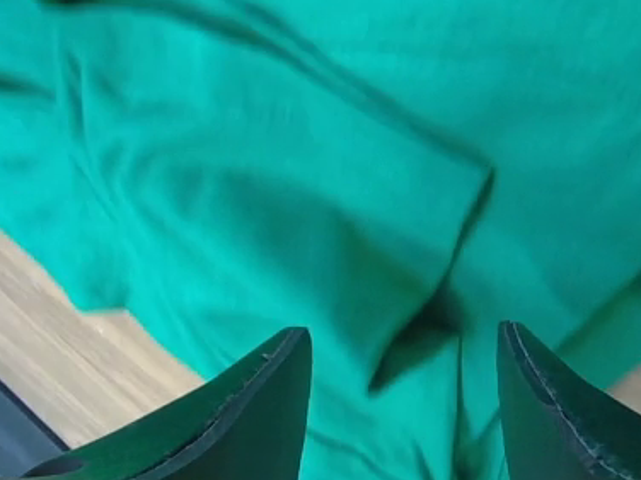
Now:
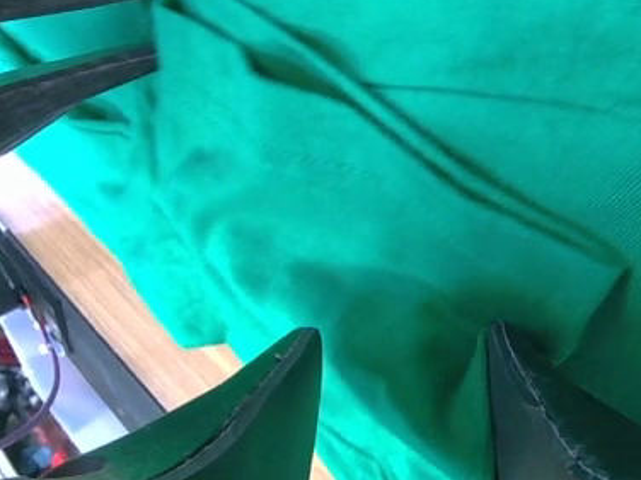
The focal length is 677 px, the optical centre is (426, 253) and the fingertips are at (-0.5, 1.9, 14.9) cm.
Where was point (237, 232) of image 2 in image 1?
[172, 167]
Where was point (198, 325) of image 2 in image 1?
[101, 288]
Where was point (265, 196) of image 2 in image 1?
[206, 132]
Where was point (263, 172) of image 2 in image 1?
[208, 112]
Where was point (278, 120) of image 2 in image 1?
[227, 71]
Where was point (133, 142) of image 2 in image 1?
[55, 109]
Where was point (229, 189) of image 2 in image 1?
[170, 129]
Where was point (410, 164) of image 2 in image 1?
[336, 103]
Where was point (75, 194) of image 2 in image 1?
out of view
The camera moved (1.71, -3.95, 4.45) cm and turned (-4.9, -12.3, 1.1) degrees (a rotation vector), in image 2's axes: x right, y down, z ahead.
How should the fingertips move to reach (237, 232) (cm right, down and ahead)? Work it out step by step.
In image 1: (172, 167)
Lens distortion: small
Corrected for the turn = (172, 167) rotated by (4.9, 12.3, -1.1) degrees = (323, 117)
Parallax in y = 117 - 232 = -115 px
Pixels from centre = 117 - 253 = -136 px
Depth = (focal length * move down - pixels from centre * move ahead) / parallax = (677 * (-3.95) - (-136) * 4.45) / (-115) = (-2674.15 - (-605.2)) / (-115) = -2068.95 / (-115) = 18.0 cm
Right of the camera = (x - centre x) * depth / focal length = (237 - 426) * 18.0 / 677 = -5.0 cm
Down from the camera = (y - centre y) * depth / focal length = (232 - 253) * 18.0 / 677 = -0.6 cm
From the fingertips = (right, down, depth) - fingertips = (-5.0, -0.6, 18.0) - (-0.5, 1.9, 14.9) = (-4.5, -2.5, 3.1) cm
Between the fingers? no
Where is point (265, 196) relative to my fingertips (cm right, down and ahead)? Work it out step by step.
In image 1: (206, 132)
Lens distortion: small
Corrected for the turn = (206, 132) rotated by (4.9, 12.3, -1.1) degrees = (353, 81)
Parallax in y = 81 - 196 = -115 px
Pixels from centre = 81 - 253 = -172 px
Depth = (focal length * move down - pixels from centre * move ahead) / parallax = (677 * (-3.95) - (-172) * 4.45) / (-115) = (-2674.15 - (-765.4)) / (-115) = -1908.75 / (-115) = 16.6 cm
Right of the camera = (x - centre x) * depth / focal length = (265 - 426) * 16.6 / 677 = -3.9 cm
Down from the camera = (y - centre y) * depth / focal length = (196 - 253) * 16.6 / 677 = -1.4 cm
From the fingertips = (right, down, depth) - fingertips = (-3.9, -1.4, 16.6) - (-0.5, 1.9, 14.9) = (-3.4, -3.3, 1.7) cm
Between the fingers? no
